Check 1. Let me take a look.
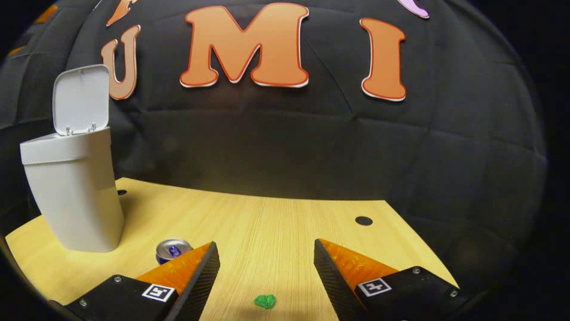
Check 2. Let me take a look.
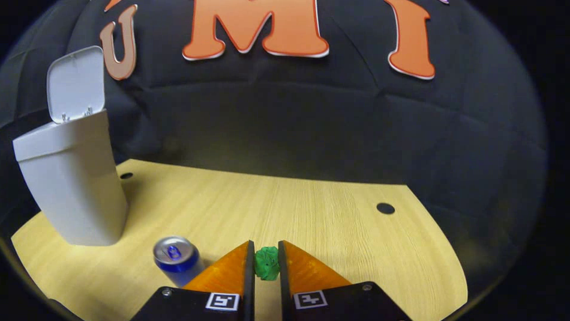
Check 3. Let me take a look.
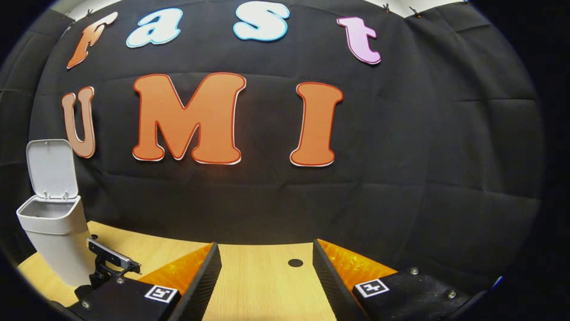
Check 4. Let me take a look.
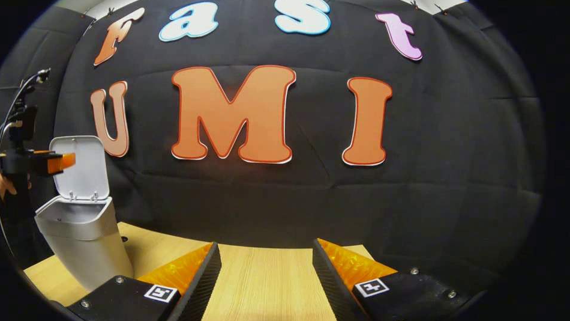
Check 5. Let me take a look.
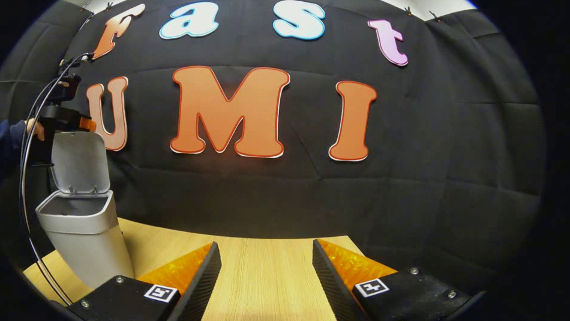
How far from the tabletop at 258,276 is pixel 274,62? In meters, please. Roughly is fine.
Roughly 0.72 m.
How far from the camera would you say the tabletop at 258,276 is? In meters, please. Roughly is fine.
0.46 m from the camera.
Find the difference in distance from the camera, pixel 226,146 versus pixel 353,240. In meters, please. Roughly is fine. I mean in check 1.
Around 0.12 m, I think.
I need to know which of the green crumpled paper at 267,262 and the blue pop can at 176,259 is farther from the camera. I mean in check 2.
I think the blue pop can.
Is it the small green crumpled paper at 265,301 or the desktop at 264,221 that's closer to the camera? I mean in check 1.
That would be the small green crumpled paper.
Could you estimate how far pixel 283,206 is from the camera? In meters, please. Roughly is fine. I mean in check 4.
0.56 m.
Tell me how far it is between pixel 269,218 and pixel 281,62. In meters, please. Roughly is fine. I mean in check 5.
The distance is about 0.58 m.
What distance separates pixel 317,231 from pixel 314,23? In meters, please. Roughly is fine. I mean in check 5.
roughly 0.86 m
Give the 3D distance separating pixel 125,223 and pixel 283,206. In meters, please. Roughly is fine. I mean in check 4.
My estimate is 0.71 m.
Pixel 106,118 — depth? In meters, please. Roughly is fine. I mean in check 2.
Depth: 0.25 m.
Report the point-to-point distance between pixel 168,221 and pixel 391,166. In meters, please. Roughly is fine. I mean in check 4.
My estimate is 0.80 m.
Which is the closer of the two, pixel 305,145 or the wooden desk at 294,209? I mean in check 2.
Going with the wooden desk at 294,209.
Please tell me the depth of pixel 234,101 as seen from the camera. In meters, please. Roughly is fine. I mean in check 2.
The depth is 0.44 m.
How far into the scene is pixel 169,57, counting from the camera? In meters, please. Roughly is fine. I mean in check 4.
Looks like 0.44 m.
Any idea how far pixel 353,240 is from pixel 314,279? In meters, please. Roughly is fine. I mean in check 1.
My estimate is 0.16 m.
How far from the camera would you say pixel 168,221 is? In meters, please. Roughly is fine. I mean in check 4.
0.57 m, roughly.
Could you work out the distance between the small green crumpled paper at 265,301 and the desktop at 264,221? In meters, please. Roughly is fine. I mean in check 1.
Around 0.25 m, point to point.
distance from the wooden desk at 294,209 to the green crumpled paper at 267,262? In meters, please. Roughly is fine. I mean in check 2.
Somewhere around 0.31 m.
